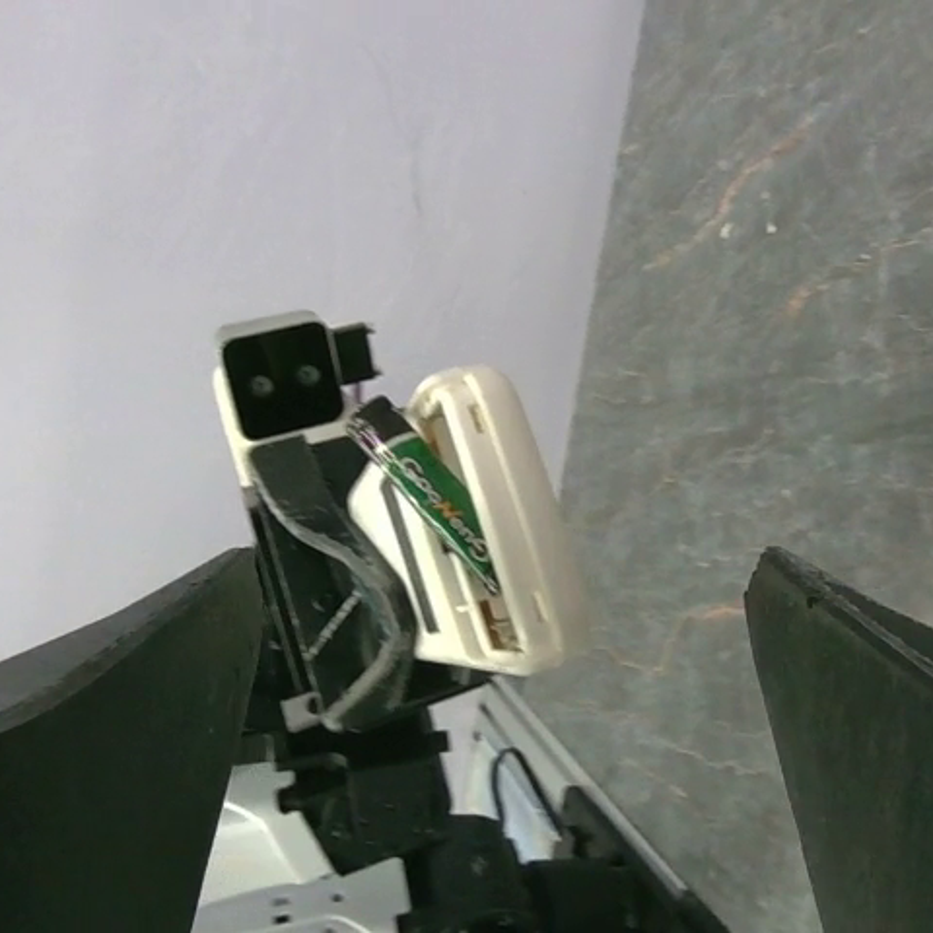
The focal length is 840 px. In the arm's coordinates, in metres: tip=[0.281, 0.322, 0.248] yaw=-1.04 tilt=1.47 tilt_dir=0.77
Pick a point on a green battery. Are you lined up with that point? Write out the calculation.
Green battery: pixel (411, 475)
Spot straight below the gripper: (503, 563)
Offset right in the image ≈ -0.006 m
Offset up in the image ≈ 0.017 m
Image right, in the arm's axes = (cos(yaw), sin(yaw)) = (cos(-1.04), sin(-1.04)) = (0.506, -0.862)
Image up, in the arm's axes = (-sin(yaw), cos(yaw)) = (0.862, 0.506)
Move = offset right * image right + offset up * image up = -0.006 * (0.506, -0.862) + 0.017 * (0.862, 0.506) = (0.012, 0.014) m
Target = tip + move = (0.281, 0.322) + (0.012, 0.014) = (0.293, 0.336) m
Length of the move = sqrt(0.012^2 + 0.014^2) = 0.018 m
Lined up (within 0.02 m)? 0.018 < 0.02, so yes
